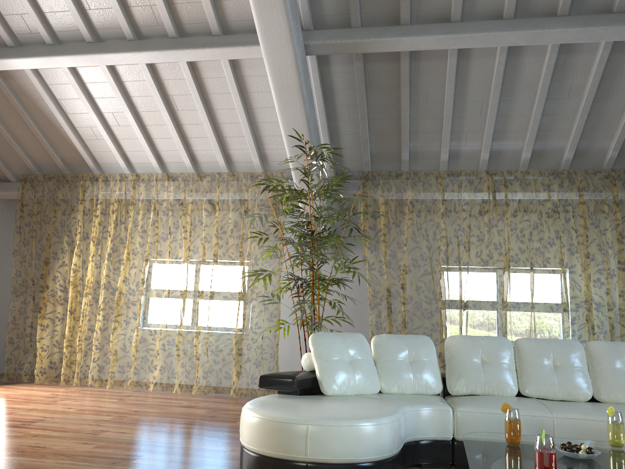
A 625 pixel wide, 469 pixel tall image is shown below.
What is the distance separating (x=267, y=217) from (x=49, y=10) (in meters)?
2.83

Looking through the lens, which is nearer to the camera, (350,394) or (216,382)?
(350,394)

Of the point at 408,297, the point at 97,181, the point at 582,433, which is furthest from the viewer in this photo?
the point at 97,181

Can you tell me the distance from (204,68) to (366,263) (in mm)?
7101

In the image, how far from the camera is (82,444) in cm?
351

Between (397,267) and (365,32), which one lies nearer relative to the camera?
(365,32)

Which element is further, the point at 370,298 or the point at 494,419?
the point at 370,298

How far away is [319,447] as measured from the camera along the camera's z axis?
8.67 feet

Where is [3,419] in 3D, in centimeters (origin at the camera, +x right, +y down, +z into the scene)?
(-240, 144, 421)

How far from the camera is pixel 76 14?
498 cm

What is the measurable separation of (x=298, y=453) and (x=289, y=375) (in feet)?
2.43

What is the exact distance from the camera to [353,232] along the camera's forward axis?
22.7ft

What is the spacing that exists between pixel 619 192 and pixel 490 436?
9503 millimetres

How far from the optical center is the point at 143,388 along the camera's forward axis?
13836mm

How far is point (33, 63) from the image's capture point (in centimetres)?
525

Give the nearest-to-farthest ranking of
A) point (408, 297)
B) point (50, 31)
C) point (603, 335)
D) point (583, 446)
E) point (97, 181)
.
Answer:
point (583, 446) → point (50, 31) → point (603, 335) → point (408, 297) → point (97, 181)

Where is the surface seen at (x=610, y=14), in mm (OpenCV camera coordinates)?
(2409, -1782, 4383)

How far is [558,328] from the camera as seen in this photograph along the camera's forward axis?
34.6ft

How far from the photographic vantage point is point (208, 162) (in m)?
6.53

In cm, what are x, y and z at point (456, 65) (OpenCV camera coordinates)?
(134, -157, 504)

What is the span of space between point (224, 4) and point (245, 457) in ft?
12.4

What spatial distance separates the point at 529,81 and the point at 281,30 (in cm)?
243

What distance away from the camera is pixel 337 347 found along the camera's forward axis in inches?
143
